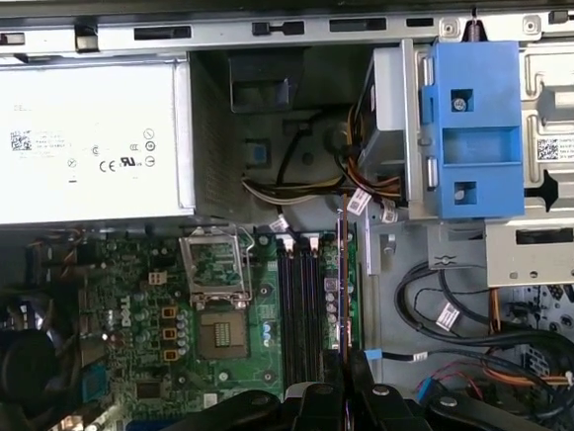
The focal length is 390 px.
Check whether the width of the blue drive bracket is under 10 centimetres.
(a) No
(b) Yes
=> b
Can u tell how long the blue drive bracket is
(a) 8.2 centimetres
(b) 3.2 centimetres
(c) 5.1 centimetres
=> a
